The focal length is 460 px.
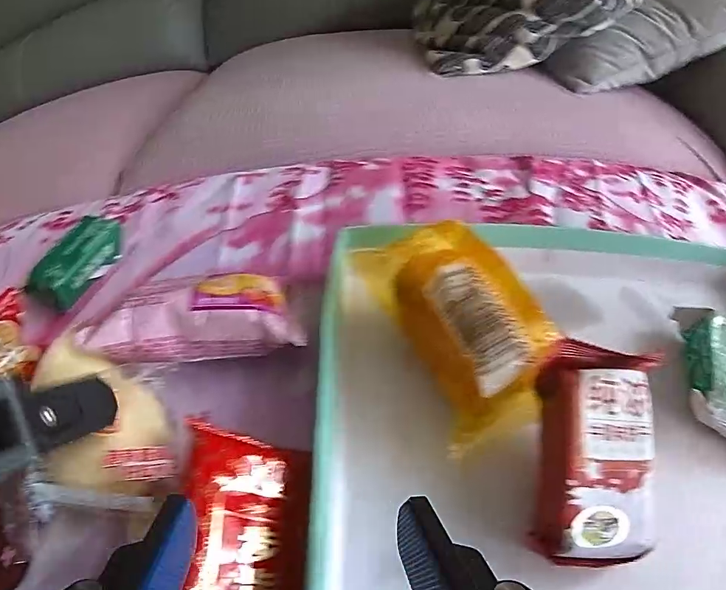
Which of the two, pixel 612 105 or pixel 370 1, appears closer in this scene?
pixel 612 105

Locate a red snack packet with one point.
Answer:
(237, 588)

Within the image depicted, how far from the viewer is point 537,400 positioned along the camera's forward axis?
15.8cm

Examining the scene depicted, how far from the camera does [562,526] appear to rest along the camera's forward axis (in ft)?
0.40

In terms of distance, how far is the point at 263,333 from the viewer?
0.19 meters

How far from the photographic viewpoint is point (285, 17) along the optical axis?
76.2 centimetres

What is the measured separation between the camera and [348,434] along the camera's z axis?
176 mm

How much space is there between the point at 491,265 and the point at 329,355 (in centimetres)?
7.3

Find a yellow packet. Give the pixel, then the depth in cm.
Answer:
(470, 329), 15.9 cm

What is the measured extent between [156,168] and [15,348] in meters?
0.29

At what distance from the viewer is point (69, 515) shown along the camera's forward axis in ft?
0.50

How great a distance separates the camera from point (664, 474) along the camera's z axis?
0.513 feet

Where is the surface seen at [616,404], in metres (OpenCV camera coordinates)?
(0.090, 0.033, 0.138)

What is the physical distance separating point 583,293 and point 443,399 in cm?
11.4

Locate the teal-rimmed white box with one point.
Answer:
[322,455]

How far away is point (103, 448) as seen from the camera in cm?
13.5

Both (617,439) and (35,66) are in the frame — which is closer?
(617,439)

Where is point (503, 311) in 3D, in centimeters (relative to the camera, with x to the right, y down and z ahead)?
(5.1, 0.4, 15.9)

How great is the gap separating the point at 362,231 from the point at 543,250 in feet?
0.33

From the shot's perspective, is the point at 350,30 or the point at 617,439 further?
the point at 350,30
